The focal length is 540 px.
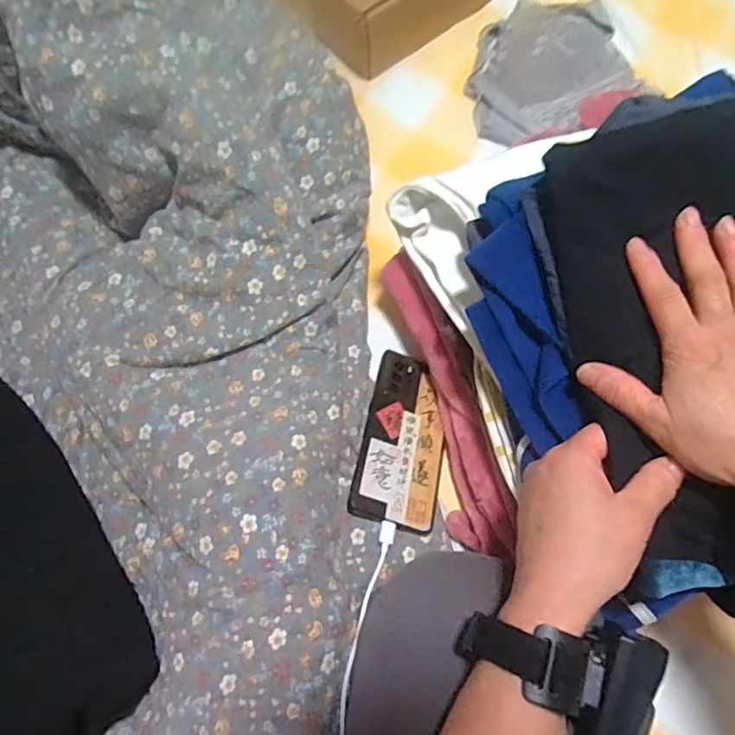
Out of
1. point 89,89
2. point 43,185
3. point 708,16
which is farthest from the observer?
point 708,16

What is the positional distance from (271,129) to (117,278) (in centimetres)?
18.2

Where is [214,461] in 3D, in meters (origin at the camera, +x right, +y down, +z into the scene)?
(-0.111, 0.068, 0.395)

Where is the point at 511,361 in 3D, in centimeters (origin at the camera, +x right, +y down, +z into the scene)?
(10.3, -0.4, 38.9)

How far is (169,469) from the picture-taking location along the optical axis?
40.4 cm

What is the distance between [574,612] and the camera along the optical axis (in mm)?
277

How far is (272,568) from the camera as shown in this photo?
36.1 centimetres

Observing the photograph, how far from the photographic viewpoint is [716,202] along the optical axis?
0.345 meters

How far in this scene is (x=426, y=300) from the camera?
19.06 inches

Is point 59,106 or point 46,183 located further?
point 46,183

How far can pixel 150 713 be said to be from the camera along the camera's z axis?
40.0cm

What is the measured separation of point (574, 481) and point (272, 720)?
9.54 inches

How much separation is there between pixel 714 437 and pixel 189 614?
1.169ft

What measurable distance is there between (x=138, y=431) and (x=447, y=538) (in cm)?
26.7

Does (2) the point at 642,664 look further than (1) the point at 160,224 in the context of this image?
No

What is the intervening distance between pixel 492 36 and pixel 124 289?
1.786 ft

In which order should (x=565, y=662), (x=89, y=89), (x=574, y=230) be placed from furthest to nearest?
(x=89, y=89), (x=574, y=230), (x=565, y=662)

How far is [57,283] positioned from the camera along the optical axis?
0.472 metres

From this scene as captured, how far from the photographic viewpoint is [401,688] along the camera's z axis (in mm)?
318

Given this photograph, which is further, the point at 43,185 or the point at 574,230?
the point at 43,185

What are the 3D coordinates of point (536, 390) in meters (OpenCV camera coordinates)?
(0.118, 0.016, 0.381)

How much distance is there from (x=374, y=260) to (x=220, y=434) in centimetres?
25.6

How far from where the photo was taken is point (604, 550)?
0.944 feet
